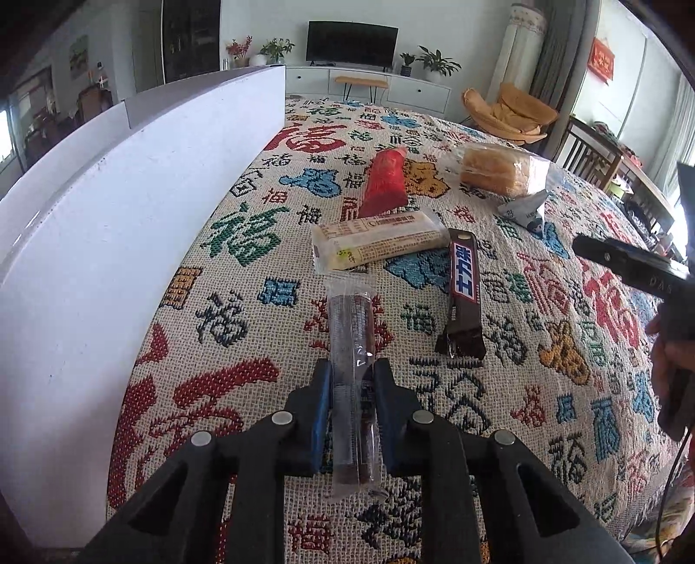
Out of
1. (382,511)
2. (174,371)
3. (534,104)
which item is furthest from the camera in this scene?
(534,104)

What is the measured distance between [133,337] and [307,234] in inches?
5.51

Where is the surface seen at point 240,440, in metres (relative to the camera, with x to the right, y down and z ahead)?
(-0.033, 0.042, 0.067)

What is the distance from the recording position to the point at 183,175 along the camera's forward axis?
14.0 centimetres

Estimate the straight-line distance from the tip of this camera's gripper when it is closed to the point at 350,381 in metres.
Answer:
0.015

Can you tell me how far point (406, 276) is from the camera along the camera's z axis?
179 millimetres

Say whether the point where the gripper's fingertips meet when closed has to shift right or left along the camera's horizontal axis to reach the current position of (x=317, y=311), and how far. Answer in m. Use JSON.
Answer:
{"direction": "left", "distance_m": 0.020}

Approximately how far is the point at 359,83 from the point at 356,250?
8.409 ft

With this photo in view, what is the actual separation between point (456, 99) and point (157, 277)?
2957 millimetres

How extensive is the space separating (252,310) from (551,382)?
19.8cm

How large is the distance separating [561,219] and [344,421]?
0.358 metres

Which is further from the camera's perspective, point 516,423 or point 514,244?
point 514,244

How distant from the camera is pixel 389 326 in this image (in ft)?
0.507

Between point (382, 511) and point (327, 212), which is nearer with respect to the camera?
point (382, 511)

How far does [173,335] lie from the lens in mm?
132

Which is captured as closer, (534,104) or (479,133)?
(479,133)

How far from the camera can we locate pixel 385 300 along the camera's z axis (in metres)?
0.165

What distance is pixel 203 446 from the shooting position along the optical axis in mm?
58

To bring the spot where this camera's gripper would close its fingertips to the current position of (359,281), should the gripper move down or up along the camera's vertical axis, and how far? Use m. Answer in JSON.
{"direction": "up", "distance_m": 0.046}

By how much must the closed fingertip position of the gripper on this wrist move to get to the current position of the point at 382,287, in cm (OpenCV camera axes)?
(2.0, -4.2, 4.0)

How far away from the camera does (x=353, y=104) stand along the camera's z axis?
453mm

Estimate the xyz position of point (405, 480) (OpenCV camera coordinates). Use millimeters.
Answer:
(26, 87, 105)

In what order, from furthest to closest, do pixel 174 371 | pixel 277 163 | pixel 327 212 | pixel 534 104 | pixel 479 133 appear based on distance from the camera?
pixel 534 104
pixel 479 133
pixel 277 163
pixel 327 212
pixel 174 371

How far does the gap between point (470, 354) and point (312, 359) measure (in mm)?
88

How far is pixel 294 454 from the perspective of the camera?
0.064m

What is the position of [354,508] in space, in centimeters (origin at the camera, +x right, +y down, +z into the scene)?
(0.1, 9.6, 9.5)

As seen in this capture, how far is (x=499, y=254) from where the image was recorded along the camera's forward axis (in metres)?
0.207
